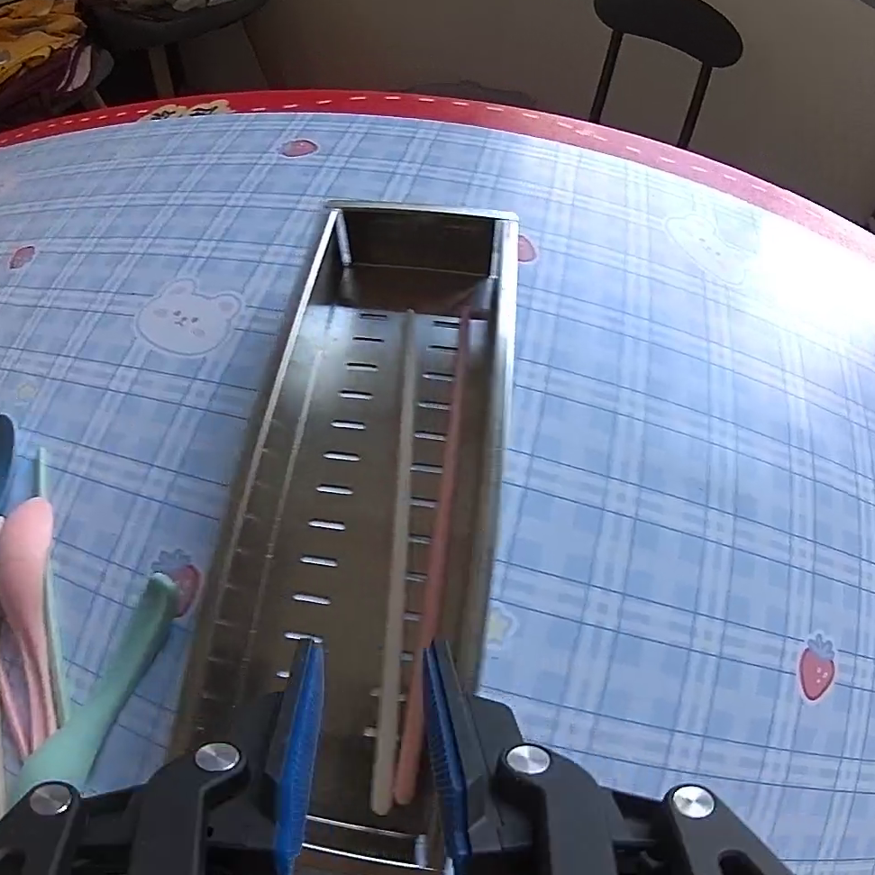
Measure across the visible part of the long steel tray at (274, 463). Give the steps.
True span ~ 9.6 cm
Edge pixels: (229, 506), (494, 557)
Span in pixels = sqrt((494 - 229)**2 + (557 - 506)**2) = 270 px
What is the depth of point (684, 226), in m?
0.285
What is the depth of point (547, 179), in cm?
30.6
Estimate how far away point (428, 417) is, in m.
0.247
